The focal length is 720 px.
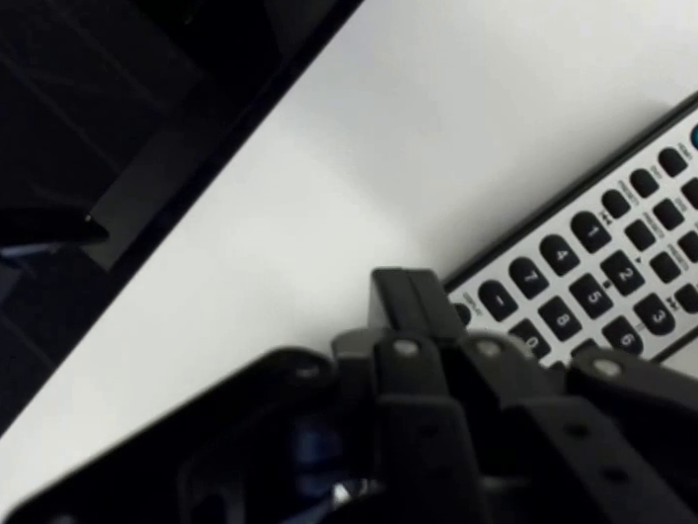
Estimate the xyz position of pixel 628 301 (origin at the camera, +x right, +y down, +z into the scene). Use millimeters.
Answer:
(77, 11, 211)

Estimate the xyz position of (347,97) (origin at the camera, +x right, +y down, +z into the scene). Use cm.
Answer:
(-0.1, -4.8, 20.9)

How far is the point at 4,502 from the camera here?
21.5 cm

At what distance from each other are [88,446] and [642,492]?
0.562ft

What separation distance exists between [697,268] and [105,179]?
0.759 m

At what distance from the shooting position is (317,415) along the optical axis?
12.0cm

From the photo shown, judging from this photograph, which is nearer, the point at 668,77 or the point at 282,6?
the point at 668,77

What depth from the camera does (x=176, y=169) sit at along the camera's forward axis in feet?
2.673

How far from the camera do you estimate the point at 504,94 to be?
0.212m

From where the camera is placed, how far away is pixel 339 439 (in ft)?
0.411

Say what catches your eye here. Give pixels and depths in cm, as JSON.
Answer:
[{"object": "remote", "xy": [589, 294], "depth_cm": 21.0}]

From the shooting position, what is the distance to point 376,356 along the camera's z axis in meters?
0.128

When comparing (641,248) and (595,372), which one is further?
(641,248)

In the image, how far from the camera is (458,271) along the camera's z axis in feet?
0.707

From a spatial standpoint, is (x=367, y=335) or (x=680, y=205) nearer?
(x=367, y=335)

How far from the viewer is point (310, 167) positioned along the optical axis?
210mm

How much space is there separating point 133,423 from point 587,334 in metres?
0.134

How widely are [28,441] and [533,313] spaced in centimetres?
15.4
